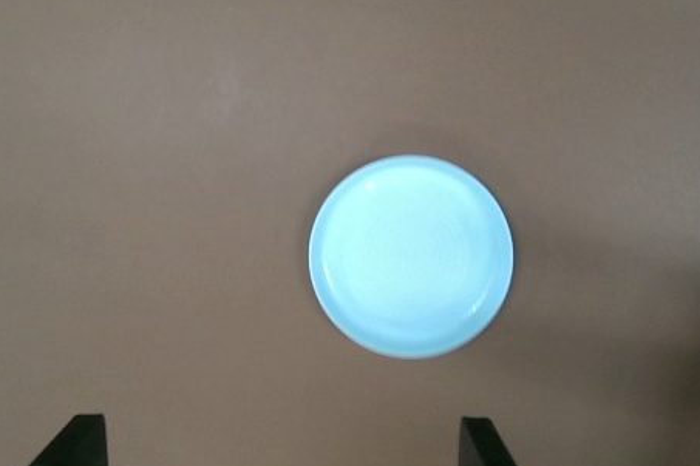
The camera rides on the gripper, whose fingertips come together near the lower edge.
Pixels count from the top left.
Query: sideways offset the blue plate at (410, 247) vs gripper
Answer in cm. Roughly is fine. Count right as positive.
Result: 9
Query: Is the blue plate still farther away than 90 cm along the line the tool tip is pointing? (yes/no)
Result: No.
